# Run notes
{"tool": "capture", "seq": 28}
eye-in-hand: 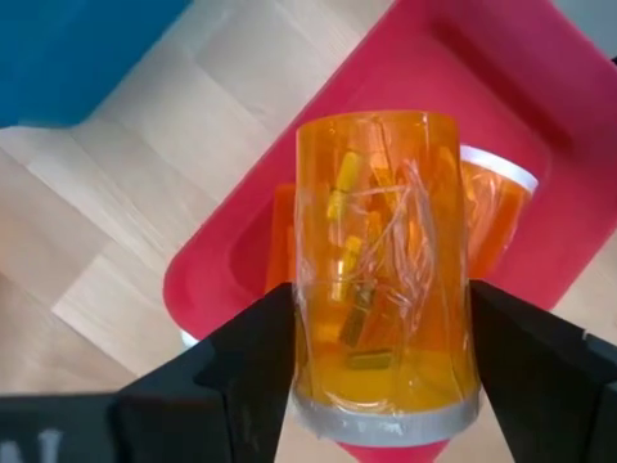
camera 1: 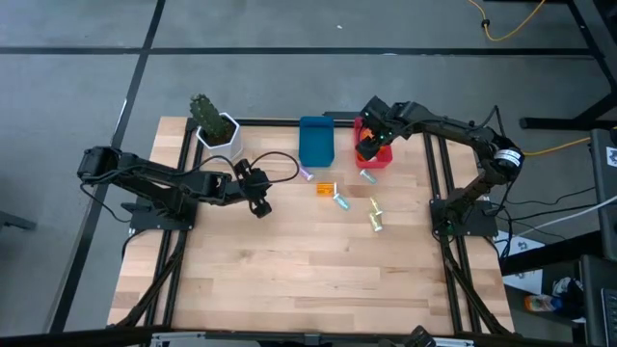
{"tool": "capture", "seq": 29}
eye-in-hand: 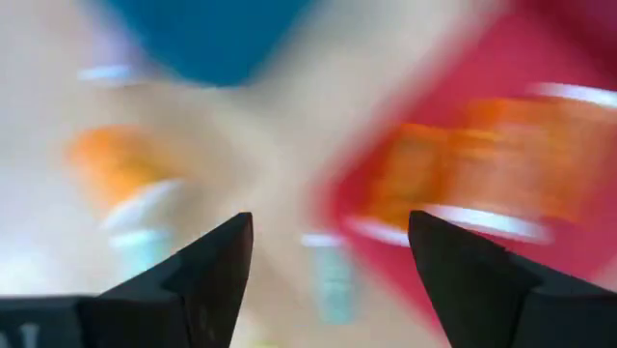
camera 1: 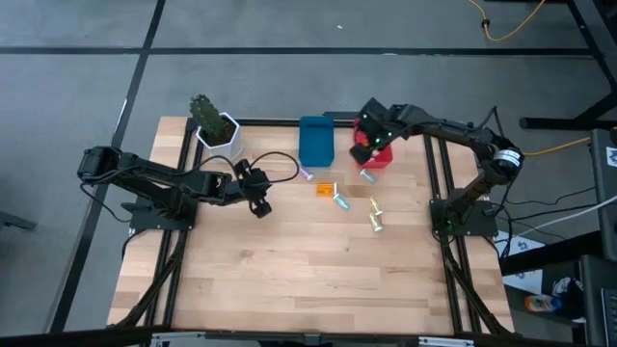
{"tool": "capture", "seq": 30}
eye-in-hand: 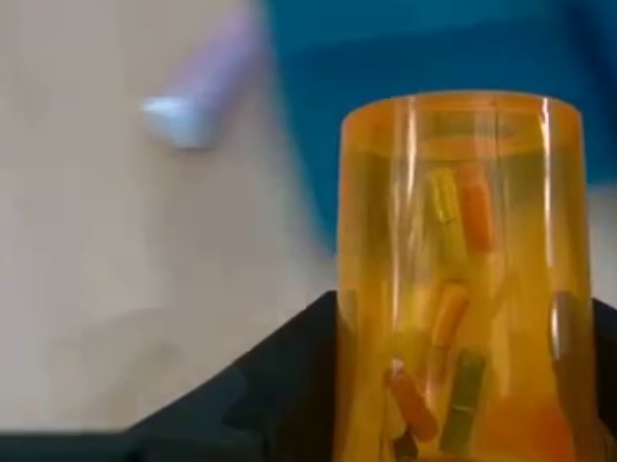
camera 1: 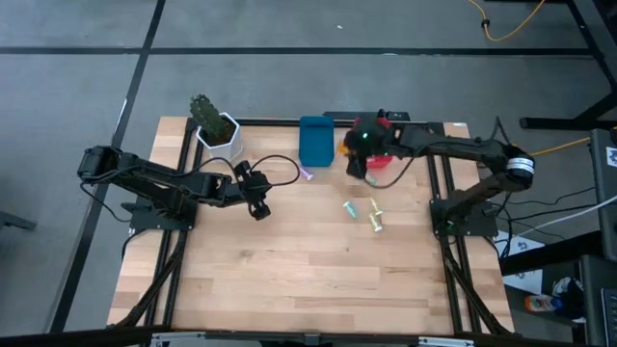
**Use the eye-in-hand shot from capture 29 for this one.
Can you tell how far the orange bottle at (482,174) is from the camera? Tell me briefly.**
The orange bottle at (482,174) sits about 206mm away.

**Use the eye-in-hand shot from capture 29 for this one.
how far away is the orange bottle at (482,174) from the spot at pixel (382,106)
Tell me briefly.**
The distance is about 81mm.

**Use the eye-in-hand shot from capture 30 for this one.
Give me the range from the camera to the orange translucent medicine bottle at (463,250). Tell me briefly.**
Its depth is about 76mm.

